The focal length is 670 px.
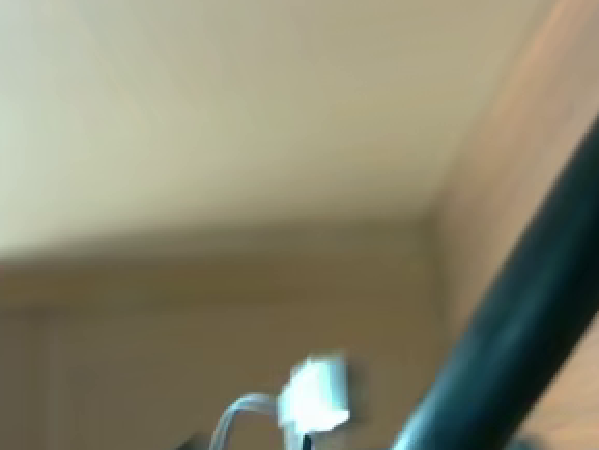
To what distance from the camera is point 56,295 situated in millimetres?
1037

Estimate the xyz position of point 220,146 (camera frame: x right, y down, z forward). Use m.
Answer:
(-0.088, -0.089, 0.768)

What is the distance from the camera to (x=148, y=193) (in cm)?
86.7

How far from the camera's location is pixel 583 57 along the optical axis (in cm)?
50.3

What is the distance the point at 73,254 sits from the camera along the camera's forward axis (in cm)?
103.8

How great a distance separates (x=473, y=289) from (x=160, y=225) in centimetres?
44.1

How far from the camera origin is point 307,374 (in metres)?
0.372

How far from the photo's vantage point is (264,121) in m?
0.721

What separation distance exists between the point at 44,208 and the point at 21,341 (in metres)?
0.263

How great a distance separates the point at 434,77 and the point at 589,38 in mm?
193

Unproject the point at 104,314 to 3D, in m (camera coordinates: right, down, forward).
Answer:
(-0.293, 0.135, 1.028)

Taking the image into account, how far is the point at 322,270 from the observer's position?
1.038m

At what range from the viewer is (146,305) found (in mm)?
1030

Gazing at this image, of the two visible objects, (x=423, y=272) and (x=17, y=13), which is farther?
(x=423, y=272)

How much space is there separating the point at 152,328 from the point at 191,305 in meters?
0.067

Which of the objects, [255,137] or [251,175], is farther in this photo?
[251,175]

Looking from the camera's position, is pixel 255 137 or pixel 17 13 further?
pixel 255 137
